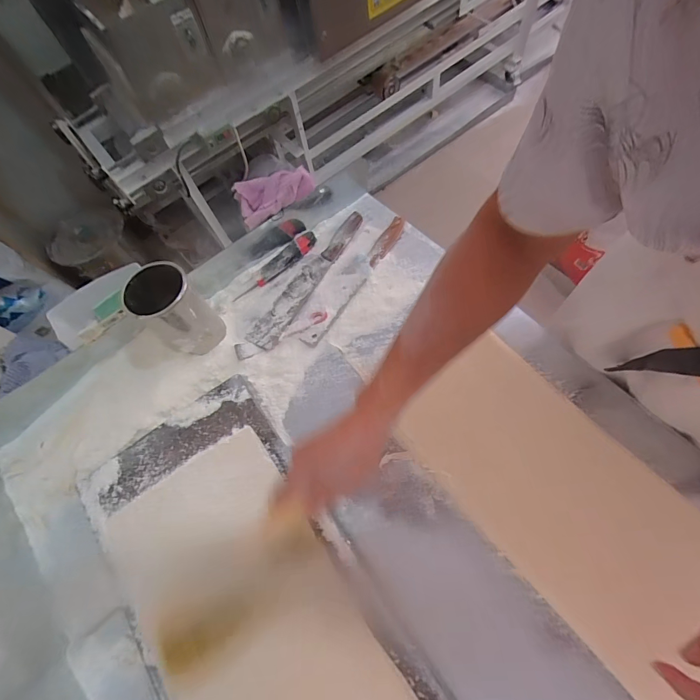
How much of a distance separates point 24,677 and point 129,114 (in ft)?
4.670

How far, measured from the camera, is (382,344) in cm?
61.6

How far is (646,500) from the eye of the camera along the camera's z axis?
1.624ft

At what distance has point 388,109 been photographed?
1834 mm

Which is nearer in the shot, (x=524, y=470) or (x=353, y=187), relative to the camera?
(x=524, y=470)

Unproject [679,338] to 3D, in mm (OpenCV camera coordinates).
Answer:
(368, -13, 409)

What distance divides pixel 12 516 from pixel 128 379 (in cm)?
25.3

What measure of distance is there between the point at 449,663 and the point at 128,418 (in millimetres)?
549

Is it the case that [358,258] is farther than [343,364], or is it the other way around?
[358,258]

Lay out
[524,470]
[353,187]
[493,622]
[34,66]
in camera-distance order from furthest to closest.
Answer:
[34,66] > [353,187] > [524,470] > [493,622]

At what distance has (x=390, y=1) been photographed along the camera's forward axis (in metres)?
1.359

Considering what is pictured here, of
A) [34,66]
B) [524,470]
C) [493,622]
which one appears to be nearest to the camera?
[493,622]

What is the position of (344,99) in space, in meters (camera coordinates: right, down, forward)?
(-0.034, -1.493, 2.185)

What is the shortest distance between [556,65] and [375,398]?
0.949 ft

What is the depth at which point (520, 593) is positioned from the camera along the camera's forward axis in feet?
1.504

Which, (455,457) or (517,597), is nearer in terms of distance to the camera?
(517,597)

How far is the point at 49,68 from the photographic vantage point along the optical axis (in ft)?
3.674

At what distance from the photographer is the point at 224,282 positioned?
2.271 feet

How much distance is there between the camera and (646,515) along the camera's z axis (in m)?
0.489

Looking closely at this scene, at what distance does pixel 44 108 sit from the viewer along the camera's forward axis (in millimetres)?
1249

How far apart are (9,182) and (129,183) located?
0.553 metres

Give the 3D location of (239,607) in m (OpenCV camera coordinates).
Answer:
(-0.132, 0.307, 0.437)

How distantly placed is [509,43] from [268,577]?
290.8 centimetres
